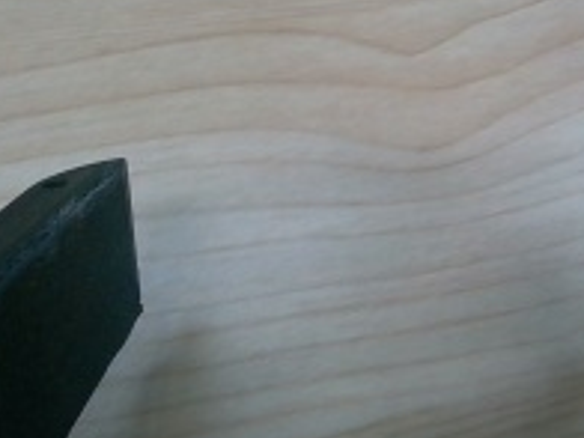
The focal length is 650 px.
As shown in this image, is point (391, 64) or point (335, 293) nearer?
point (335, 293)

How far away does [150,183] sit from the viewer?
0.129 m

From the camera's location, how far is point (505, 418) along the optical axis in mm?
105

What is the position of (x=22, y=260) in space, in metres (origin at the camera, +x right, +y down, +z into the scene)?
(-0.028, 0.004, 0.070)

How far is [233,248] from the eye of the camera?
12.2 cm

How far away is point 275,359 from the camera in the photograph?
0.368ft

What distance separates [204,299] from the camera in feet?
0.386

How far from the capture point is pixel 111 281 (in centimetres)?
8.7

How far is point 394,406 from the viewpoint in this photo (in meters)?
0.108

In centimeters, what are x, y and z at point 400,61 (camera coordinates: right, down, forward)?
(2.4, -3.5, 13.9)

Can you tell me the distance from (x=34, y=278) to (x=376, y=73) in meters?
0.089

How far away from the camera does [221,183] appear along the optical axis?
12.8cm

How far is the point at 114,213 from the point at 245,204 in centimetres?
4.0

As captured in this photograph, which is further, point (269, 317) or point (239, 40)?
point (239, 40)

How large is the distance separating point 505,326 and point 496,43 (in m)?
0.065

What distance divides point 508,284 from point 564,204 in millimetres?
21

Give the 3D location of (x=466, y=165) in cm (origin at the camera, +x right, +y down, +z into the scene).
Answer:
(3.5, -1.1, 12.7)

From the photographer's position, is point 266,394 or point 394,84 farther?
point 394,84

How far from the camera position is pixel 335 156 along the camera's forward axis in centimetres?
12.9

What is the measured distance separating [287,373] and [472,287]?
0.119ft

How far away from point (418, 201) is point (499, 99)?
0.101 feet
